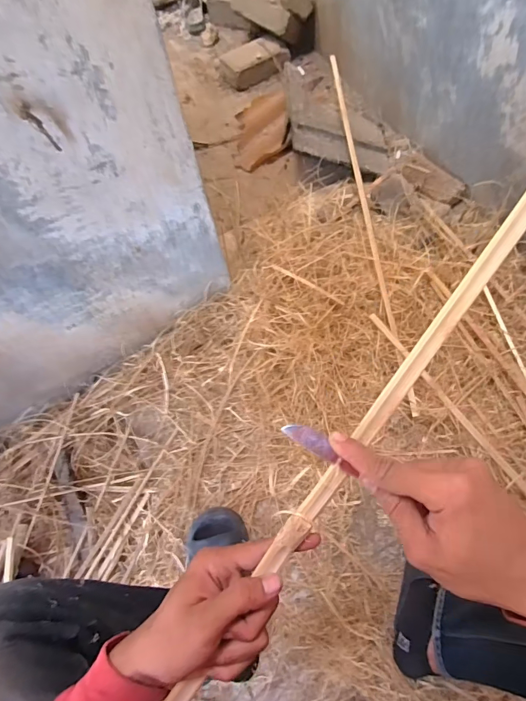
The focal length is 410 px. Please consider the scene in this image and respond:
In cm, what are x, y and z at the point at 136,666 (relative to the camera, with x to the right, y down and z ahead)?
(-9.1, 22.8, 27.0)

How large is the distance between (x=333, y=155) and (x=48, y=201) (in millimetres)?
747

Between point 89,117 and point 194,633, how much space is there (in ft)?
2.040

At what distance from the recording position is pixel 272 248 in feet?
3.474

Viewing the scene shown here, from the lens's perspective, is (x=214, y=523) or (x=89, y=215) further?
(x=214, y=523)

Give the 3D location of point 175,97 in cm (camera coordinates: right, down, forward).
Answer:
(-11.6, -33.9, 63.3)

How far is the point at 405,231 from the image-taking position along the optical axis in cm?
104.1

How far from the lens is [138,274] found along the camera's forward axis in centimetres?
83.6

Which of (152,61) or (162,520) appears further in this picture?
(162,520)

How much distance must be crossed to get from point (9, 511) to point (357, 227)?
1.025 meters

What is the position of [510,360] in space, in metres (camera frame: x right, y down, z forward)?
(0.553, 0.028, 0.866)

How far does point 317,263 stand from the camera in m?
1.003

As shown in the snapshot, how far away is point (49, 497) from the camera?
0.881 m

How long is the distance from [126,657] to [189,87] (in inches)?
64.04

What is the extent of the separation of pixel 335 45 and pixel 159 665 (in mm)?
1627

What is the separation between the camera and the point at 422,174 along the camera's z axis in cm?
113.6

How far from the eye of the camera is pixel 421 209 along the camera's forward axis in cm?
106.8

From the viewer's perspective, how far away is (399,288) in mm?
975

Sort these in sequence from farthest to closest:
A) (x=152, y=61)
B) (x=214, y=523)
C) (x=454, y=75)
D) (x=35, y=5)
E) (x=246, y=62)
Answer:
(x=246, y=62), (x=454, y=75), (x=214, y=523), (x=152, y=61), (x=35, y=5)

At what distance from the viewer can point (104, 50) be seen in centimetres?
56.1

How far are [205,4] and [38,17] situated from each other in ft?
4.420

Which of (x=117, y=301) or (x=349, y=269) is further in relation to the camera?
(x=349, y=269)

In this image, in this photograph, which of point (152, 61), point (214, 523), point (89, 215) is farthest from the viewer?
point (214, 523)
